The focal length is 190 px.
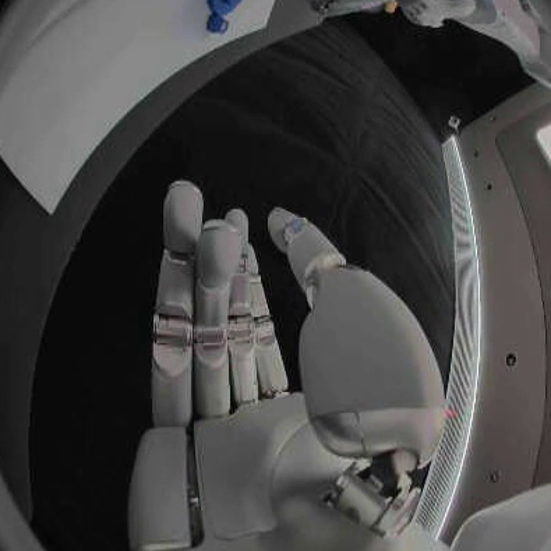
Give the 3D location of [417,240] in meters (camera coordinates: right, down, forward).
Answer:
(0.919, -0.193, 0.996)

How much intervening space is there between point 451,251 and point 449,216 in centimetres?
36.1

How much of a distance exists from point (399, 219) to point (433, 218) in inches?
23.68

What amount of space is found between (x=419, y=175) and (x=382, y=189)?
69.5 cm

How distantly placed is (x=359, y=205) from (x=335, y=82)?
0.789m

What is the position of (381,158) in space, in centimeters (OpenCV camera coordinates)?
(66.1, -60.6, 98.8)

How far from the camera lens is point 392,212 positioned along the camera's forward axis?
925 mm

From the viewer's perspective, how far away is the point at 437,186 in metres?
1.357

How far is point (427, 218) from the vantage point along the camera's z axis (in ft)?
3.679

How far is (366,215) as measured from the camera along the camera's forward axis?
0.826 metres

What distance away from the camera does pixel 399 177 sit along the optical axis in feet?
3.415

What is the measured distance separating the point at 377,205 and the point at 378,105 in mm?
914

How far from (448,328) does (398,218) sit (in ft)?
2.780

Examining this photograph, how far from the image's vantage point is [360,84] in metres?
1.121

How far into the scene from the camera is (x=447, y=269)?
114.4 cm

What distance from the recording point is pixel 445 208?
135.7 centimetres

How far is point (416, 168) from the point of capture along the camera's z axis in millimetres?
1201

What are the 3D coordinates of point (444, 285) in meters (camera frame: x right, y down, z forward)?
(1.294, 0.046, 1.080)
